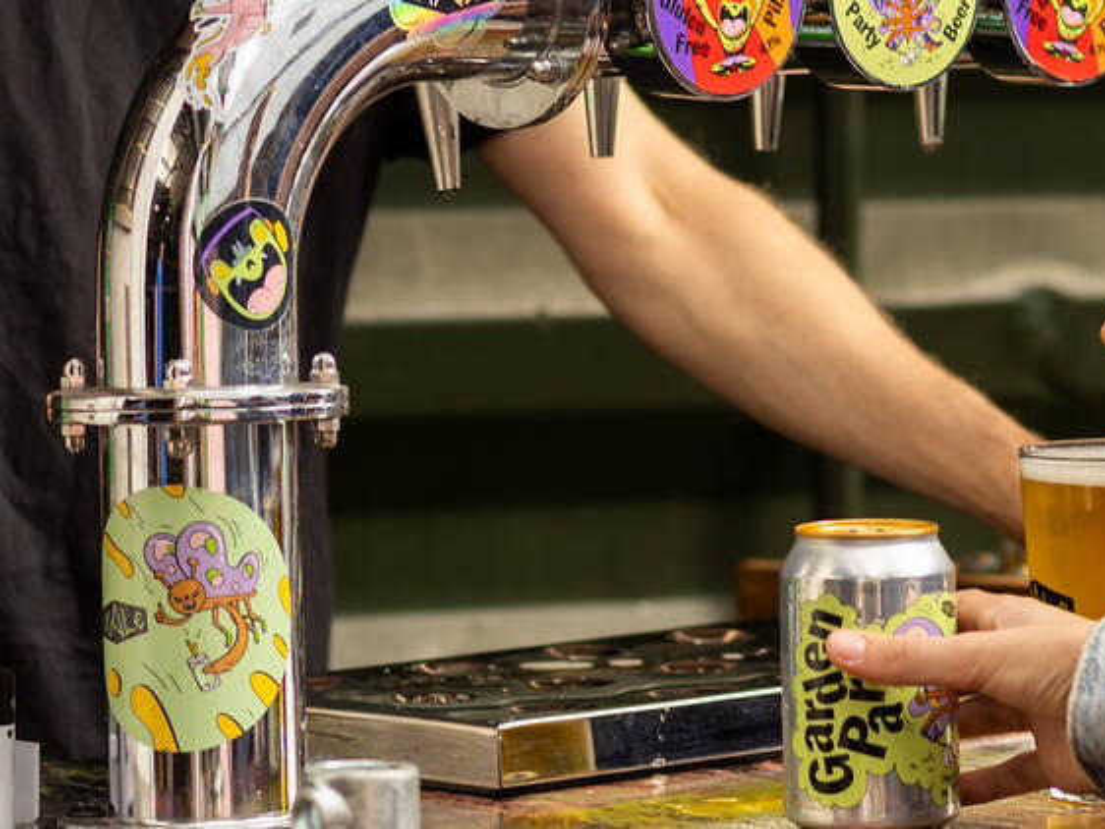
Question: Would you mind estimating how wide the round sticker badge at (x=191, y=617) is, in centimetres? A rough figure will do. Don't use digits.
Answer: Ten centimetres

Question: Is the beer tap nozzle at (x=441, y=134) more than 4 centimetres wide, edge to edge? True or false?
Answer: False

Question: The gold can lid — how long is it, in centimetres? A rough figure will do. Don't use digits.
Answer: Five centimetres

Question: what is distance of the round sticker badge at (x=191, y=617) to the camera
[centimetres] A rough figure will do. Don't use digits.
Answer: One hundred thirteen centimetres

